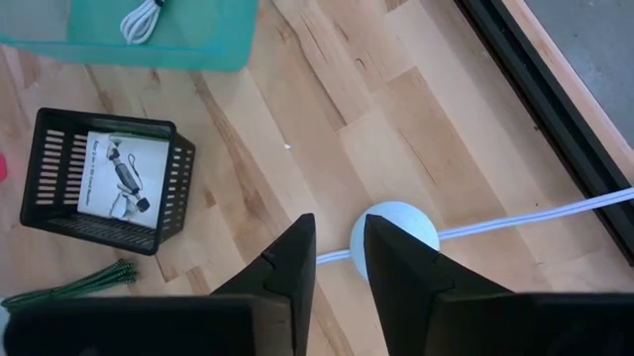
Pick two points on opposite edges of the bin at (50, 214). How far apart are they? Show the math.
Real span: about 15.3 cm
Edges: (28, 167), (188, 193)
Span in the image = sqrt((188 - 28)^2 + (193 - 167)^2) = 162 px
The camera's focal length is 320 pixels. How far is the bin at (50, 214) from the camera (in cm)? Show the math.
Depth = focal length * real span / span in the image = 320 * 15.3 / 162 = 30.2 cm
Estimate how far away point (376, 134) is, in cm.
27.7
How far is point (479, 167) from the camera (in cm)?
25.5
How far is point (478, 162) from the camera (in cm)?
25.5
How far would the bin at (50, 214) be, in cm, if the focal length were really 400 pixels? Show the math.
Depth = focal length * real span / span in the image = 400 * 15.3 / 162 = 37.8 cm
